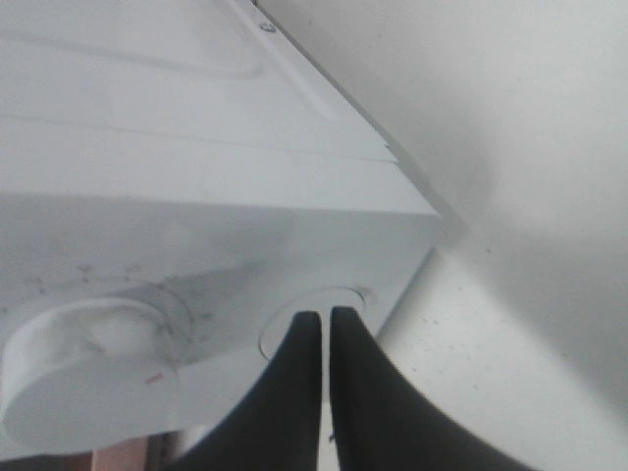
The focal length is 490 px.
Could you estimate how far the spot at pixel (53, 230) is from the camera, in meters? About 0.096 m
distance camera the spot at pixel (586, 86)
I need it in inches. About 4.8 in
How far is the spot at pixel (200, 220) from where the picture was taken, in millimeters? About 108 mm
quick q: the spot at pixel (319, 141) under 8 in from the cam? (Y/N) Y
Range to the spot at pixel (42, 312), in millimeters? About 105 mm
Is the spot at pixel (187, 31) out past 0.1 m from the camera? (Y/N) Y
